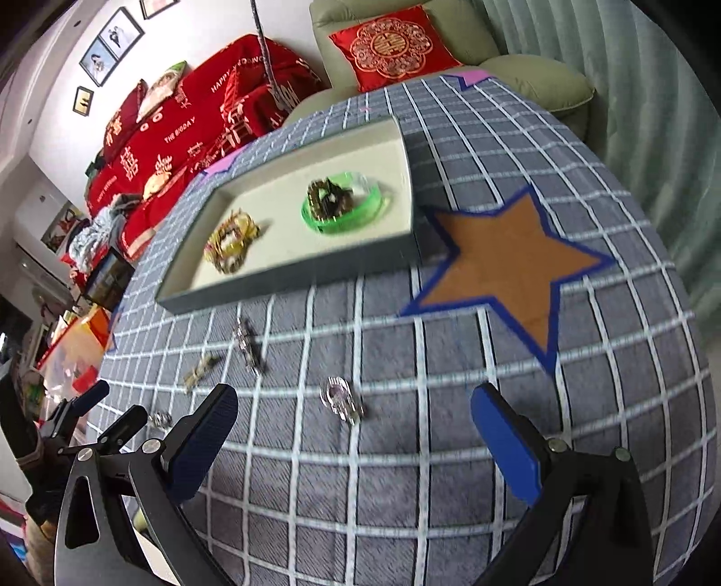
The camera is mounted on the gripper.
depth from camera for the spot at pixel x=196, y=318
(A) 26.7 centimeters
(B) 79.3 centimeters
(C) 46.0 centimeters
A
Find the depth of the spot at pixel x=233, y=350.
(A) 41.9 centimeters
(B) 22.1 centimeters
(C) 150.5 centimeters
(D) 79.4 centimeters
B
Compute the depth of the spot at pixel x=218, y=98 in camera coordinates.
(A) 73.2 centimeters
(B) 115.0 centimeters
B
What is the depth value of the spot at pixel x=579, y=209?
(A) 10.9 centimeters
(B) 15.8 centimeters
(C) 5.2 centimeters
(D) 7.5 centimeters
B
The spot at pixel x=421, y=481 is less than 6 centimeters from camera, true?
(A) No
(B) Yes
A
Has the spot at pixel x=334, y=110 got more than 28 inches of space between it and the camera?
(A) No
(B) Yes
A
